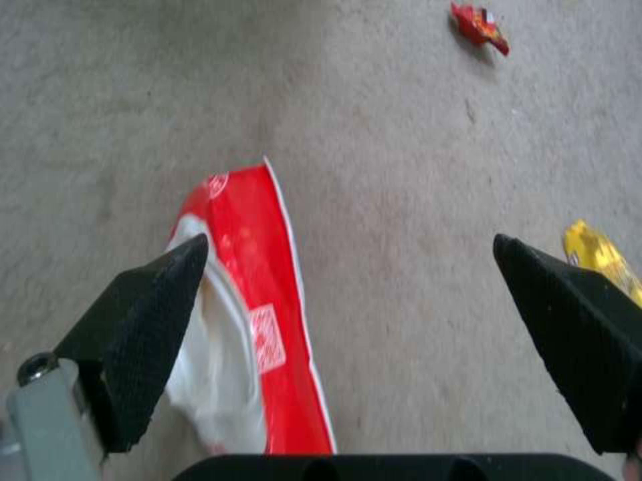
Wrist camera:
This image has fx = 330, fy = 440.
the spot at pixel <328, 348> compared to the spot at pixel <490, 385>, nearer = The spot at pixel <328, 348>
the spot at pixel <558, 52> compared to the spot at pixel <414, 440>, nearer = The spot at pixel <414, 440>
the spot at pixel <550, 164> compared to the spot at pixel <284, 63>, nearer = The spot at pixel <284, 63>
